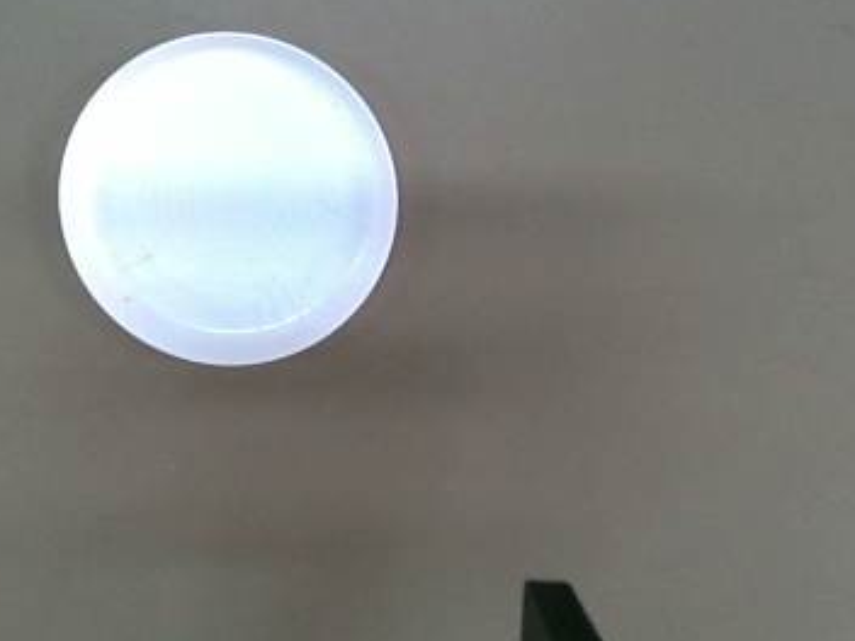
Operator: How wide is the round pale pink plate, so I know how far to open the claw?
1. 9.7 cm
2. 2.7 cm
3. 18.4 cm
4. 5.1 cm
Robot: 3
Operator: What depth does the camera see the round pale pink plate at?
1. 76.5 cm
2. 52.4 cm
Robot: 2
